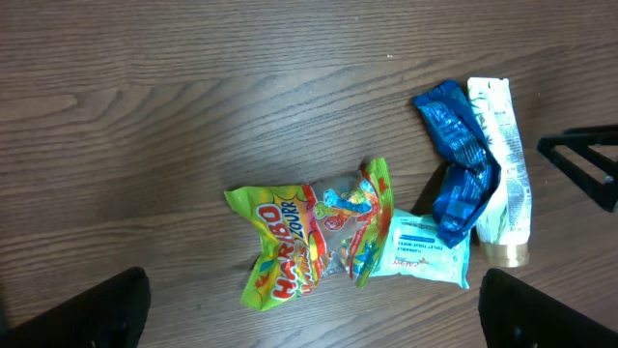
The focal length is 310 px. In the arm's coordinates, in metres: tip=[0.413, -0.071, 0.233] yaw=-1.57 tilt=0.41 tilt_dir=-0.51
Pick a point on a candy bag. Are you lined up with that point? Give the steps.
Candy bag: at (417, 255)
Spot straight below the gripper: (263, 189)
Gap right in the picture ≈ 0.164 m
Gap up in the picture ≈ -0.077 m
Picture right, in the arm's axes = (cos(yaw), sin(yaw)) = (cos(-1.57), sin(-1.57)) = (0.001, -1.000)
Picture up, in the arm's axes = (-sin(yaw), cos(yaw)) = (1.000, 0.001)
Move = gap right * picture right + gap up * picture up = 0.164 * (0.001, -1.000) + (-0.077) * (1.000, 0.001) = (-0.077, -0.164) m
Target = tip + move = (0.413, -0.071) + (-0.077, -0.164) = (0.336, -0.235) m
Length of the move = sqrt((-0.077)^2 + (-0.164)^2) = 0.181 m
Lined up (within 0.02 m)? 0.181 >= 0.02, so no
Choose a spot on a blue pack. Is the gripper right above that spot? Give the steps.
Blue pack: at (470, 182)
Spot straight below the gripper: (263, 189)
Gap right in the picture ≈ 0.214 m
Gap up in the picture ≈ 0.003 m
Picture right, in the arm's axes = (cos(yaw), sin(yaw)) = (cos(-1.57), sin(-1.57)) = (0.001, -1.000)
Picture up, in the arm's axes = (-sin(yaw), cos(yaw)) = (1.000, 0.001)
Move = gap right * picture right + gap up * picture up = 0.214 * (0.001, -1.000) + 0.003 * (1.000, 0.001) = (0.003, -0.214) m
Target = tip + move = (0.413, -0.071) + (0.003, -0.214) = (0.416, -0.285) m
Length of the move = sqrt(0.003^2 + (-0.214)^2) = 0.214 m
Lined up (within 0.02 m)? 0.214 >= 0.02, so no
